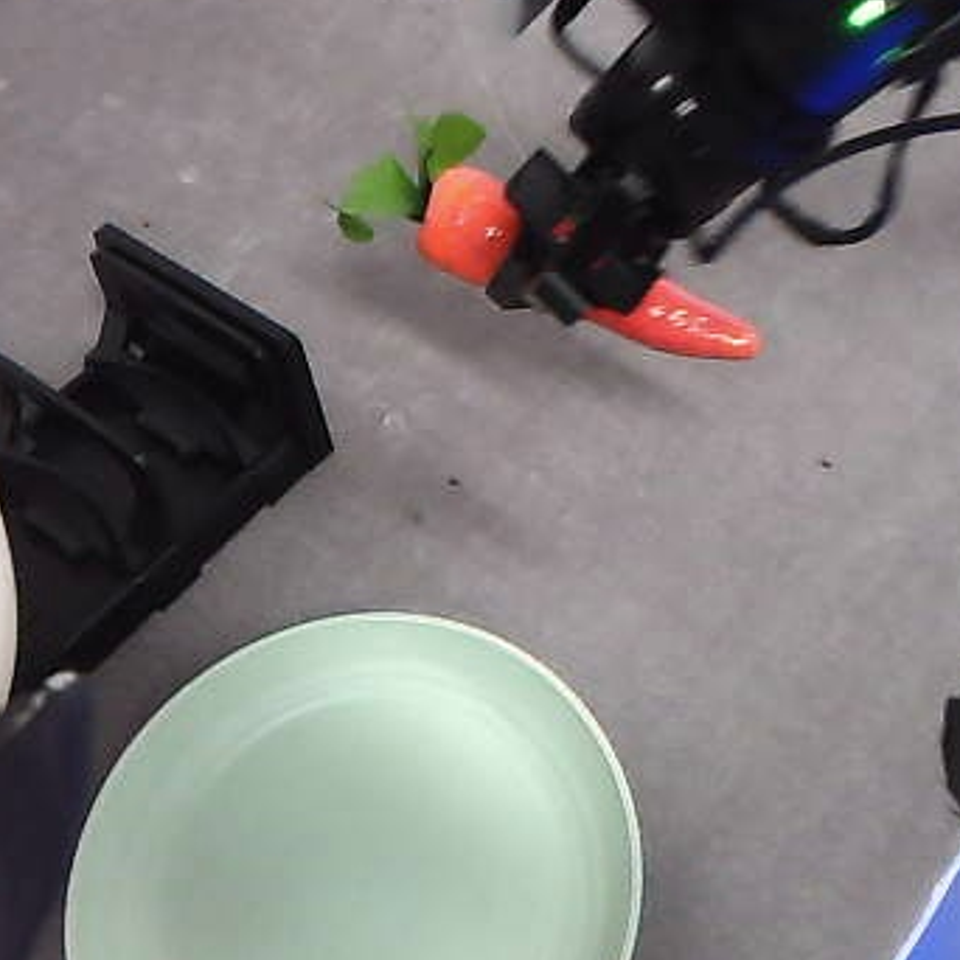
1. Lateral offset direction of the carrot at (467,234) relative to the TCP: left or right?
Pretty sure it's left.
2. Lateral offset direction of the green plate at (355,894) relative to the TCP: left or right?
Pretty sure it's left.
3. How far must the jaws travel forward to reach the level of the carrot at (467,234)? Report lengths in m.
0.373 metres along the approach axis.
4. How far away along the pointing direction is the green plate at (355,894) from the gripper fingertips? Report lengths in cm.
26.1 centimetres ahead.
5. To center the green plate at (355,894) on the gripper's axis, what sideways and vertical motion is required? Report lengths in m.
You'd move 0.062 metres to the left and 0.238 metres down.
